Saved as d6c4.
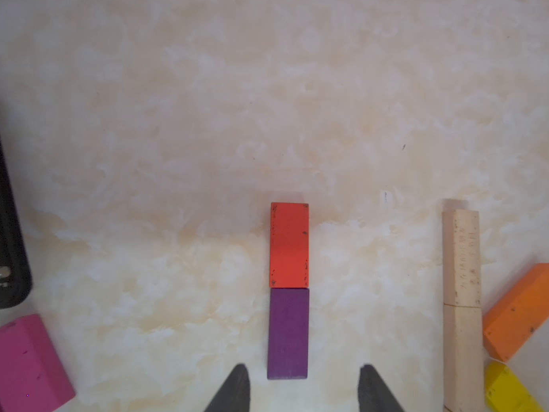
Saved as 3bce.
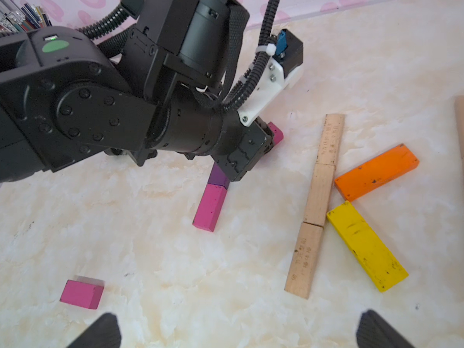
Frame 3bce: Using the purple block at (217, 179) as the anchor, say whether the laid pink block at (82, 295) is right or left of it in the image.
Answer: left
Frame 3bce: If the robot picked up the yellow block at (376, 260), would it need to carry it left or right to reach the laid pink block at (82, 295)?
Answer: left
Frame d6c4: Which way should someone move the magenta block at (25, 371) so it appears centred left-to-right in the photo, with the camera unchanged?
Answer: right
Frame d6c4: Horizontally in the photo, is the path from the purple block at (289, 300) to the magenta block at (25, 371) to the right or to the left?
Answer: left
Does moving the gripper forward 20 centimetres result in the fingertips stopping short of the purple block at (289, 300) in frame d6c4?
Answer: nope
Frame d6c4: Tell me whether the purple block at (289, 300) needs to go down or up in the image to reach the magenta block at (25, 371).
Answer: down
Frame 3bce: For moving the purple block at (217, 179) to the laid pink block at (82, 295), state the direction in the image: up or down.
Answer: down
